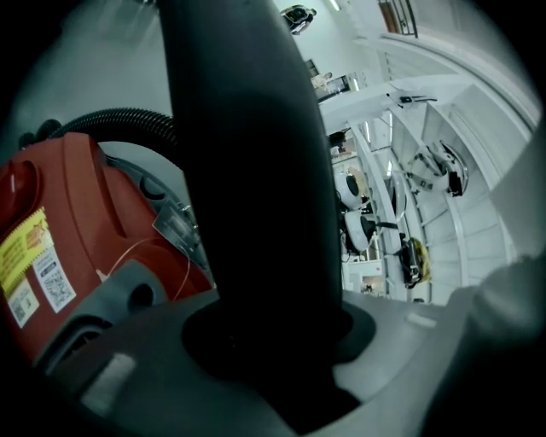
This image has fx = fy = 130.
point (336, 104) observed depth	94.4 cm
direct distance point (343, 217)–point (360, 120)	102.2 cm
point (343, 217) depth estimate	85.2 cm
point (361, 110) depth	86.0 cm
point (344, 204) depth value	93.9 cm
measured depth of point (360, 120)	95.3 cm
measured depth of point (333, 109)	94.5 cm
